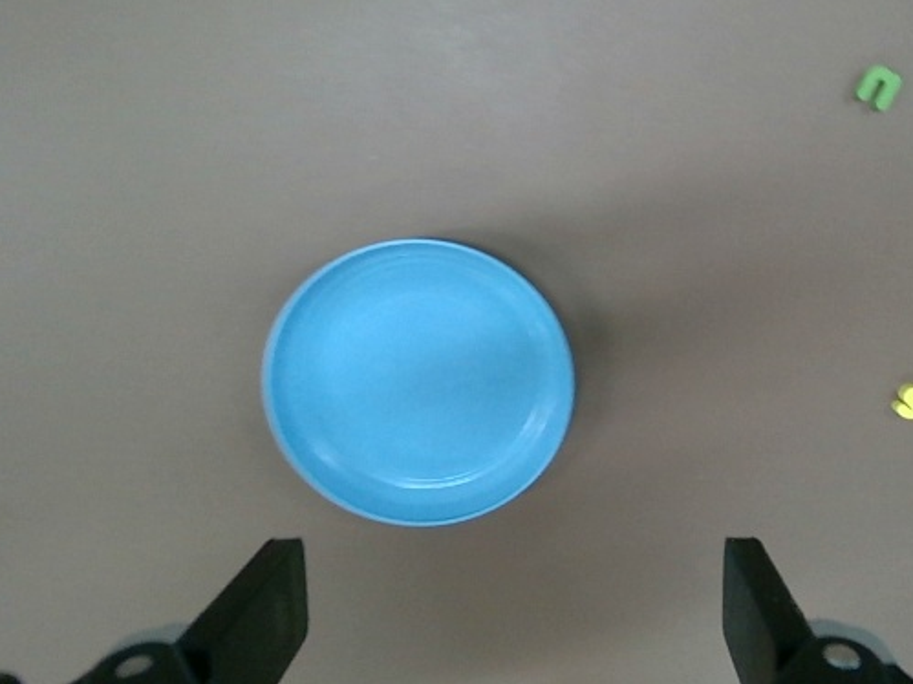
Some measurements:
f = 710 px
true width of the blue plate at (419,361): 19.9 cm.
